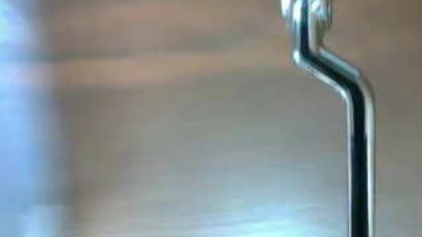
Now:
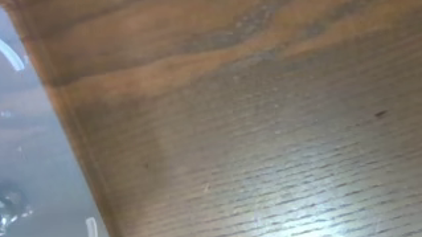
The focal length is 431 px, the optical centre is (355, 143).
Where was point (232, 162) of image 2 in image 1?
[208, 167]
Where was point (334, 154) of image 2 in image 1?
[313, 175]
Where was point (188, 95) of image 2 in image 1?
[178, 93]
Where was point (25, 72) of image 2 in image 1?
[21, 45]
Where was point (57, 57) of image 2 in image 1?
[57, 36]
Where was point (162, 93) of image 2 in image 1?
[152, 87]
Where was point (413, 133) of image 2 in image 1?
[396, 165]
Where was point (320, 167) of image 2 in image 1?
[297, 186]
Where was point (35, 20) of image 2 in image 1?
out of view
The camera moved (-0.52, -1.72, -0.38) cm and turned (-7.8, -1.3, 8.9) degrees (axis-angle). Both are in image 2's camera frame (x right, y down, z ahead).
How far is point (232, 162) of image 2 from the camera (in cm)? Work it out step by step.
Match in image 1: (208, 167)
Lens distortion: small
With the camera's turn undone = (208, 167) rotated by (7.8, 1.3, -8.9) degrees = (220, 130)
Shift in y = 130 - 162 = -32 px
Pixels from centre = 130 - 143 = -13 px
Depth = (focal length · move down - pixels from centre · move ahead) / shift = (431 · (-1.72) - (-13) · (-0.38)) / (-32) = (-741.32 - 4.94) / (-32) = -746.26 / (-32) = 23.3 cm
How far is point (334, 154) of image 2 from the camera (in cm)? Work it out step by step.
Match in image 1: (313, 175)
Lens distortion: small
With the camera's turn undone = (313, 175) rotated by (7.8, 1.3, -8.9) degrees = (324, 122)
Shift in y = 122 - 154 = -32 px
Pixels from centre = 122 - 143 = -21 px
Depth = (focal length · move down - pixels from centre · move ahead) / shift = (431 · (-1.72) - (-21) · (-0.38)) / (-32) = (-741.32 - 7.98) / (-32) = -749.3 / (-32) = 23.4 cm
